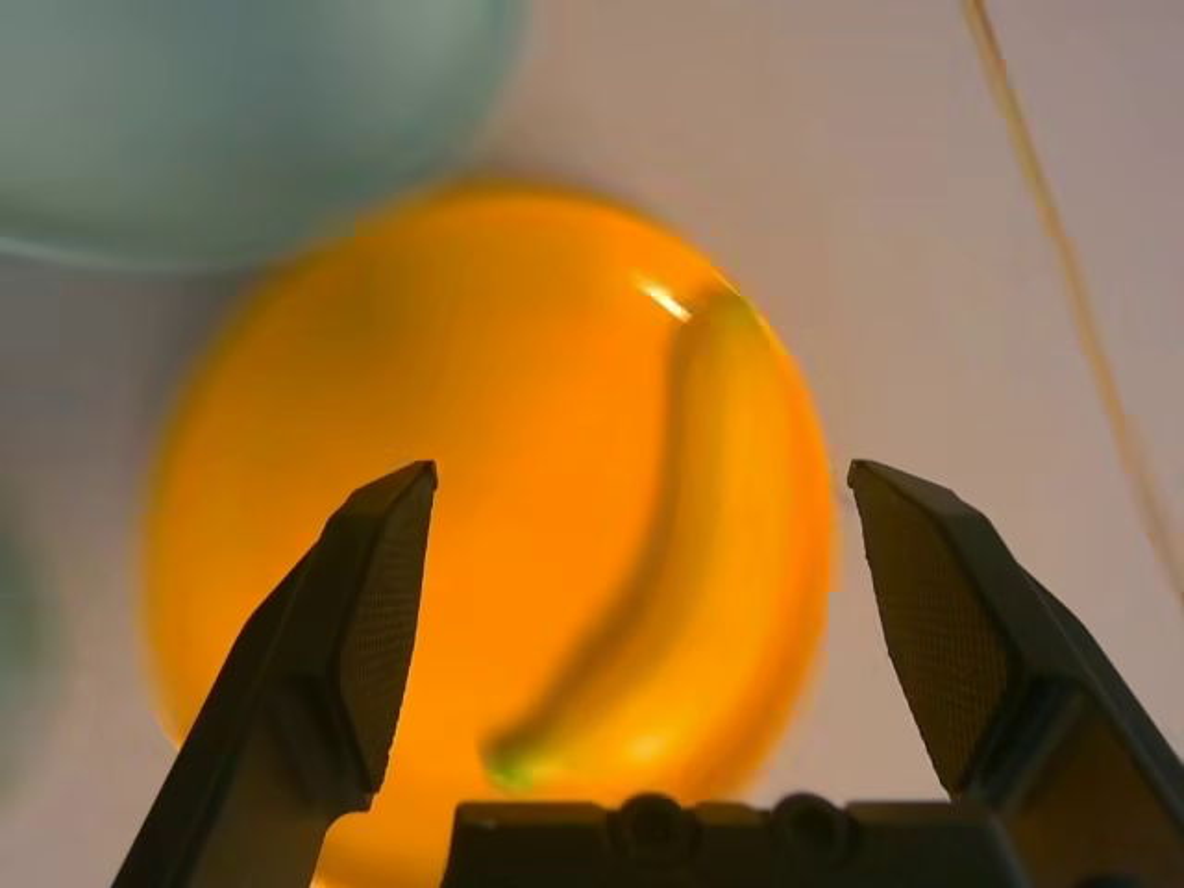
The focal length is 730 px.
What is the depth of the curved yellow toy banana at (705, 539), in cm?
23.7
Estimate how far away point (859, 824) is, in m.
0.062
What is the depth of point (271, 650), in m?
0.081
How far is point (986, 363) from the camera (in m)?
0.306
